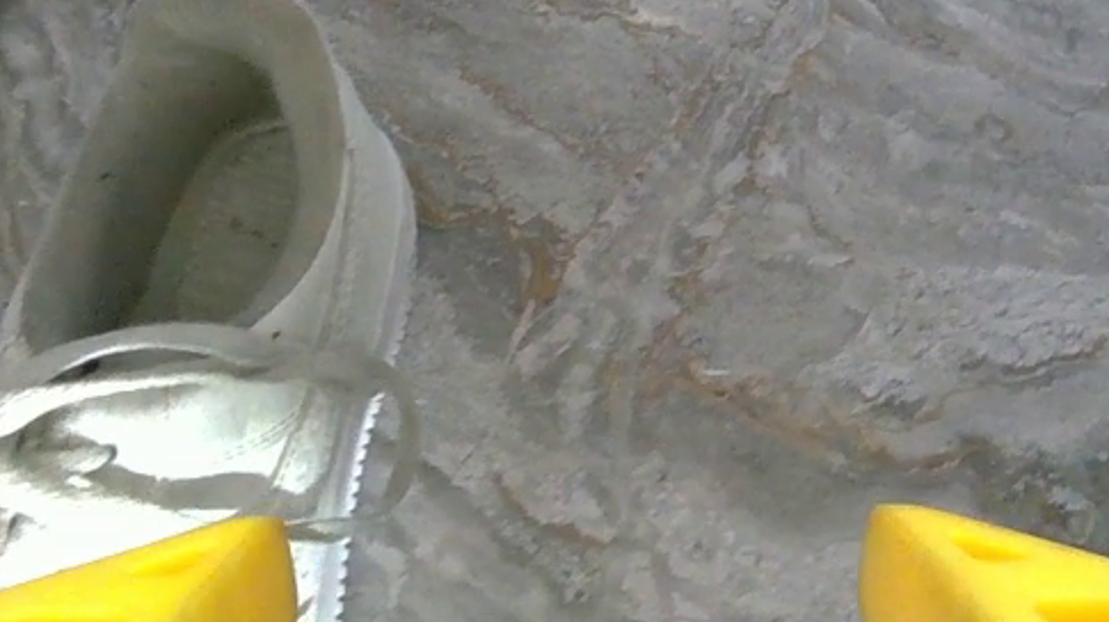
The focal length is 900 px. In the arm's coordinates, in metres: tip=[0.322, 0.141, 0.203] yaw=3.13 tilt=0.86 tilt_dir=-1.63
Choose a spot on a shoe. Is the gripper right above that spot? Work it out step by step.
Shoe: pixel (222, 120)
Spot straight below the gripper: (544, 592)
Offset right in the picture: about -0.090 m
Offset up in the picture: about 0.123 m
Picture right, in the arm's axes = (cos(yaw), sin(yaw)) = (cos(3.13), sin(3.13)) = (-1.000, 0.012)
Picture up, in the arm's axes = (-sin(yaw), cos(yaw)) = (-0.012, -1.000)
Move = offset right * picture right + offset up * picture up = -0.090 * (-1.000, 0.012) + 0.123 * (-0.012, -1.000) = (0.089, -0.124) m
Target = tip + move = (0.322, 0.141) + (0.089, -0.124) = (0.411, 0.017) m
Distance to move = sqrt(0.089^2 + (-0.124)^2) = 0.153 m
Lined up (within 0.02 m)? 0.153 >= 0.02, so no
